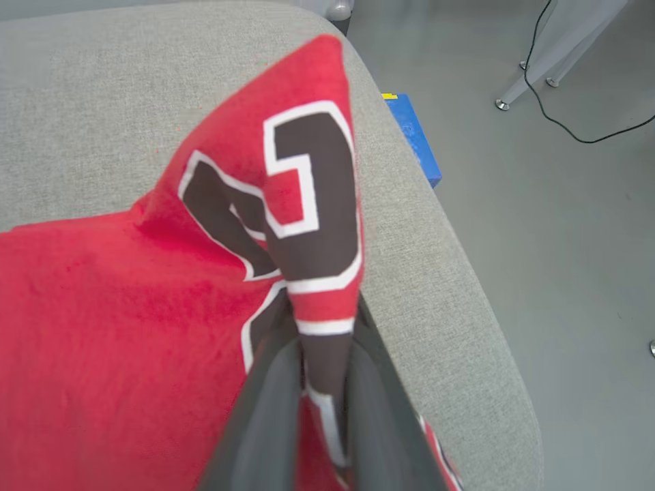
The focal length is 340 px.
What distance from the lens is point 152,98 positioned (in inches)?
9.46

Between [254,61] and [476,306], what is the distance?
263 millimetres

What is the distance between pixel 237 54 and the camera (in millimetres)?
283

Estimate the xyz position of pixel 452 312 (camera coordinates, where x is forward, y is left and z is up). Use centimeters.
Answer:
(22.1, -8.1, -4.3)

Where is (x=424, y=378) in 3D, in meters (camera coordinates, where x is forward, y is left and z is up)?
(0.201, -0.057, -0.079)

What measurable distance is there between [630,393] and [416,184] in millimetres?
944

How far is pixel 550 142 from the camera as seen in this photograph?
107.0 centimetres

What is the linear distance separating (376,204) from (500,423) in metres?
0.156

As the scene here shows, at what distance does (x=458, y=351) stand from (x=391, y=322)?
0.149 ft

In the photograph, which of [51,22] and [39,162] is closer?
[39,162]

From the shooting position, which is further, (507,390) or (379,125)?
(379,125)

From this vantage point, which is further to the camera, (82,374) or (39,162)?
(39,162)

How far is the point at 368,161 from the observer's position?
26.2 centimetres

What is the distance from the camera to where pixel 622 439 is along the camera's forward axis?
762 millimetres

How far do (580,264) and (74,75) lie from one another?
3.633 feet

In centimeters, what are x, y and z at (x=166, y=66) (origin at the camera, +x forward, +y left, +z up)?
(25.8, 12.9, 14.3)

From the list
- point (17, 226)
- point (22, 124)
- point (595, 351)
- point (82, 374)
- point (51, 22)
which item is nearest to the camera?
point (82, 374)

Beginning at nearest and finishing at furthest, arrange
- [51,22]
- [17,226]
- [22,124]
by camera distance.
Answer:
[17,226] → [22,124] → [51,22]

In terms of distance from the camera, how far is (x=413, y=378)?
200mm

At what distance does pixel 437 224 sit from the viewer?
0.247 m

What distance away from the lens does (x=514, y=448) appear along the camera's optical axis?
195 mm

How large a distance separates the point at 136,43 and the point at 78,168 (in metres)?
0.131

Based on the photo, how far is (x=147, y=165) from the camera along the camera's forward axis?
8.47 inches
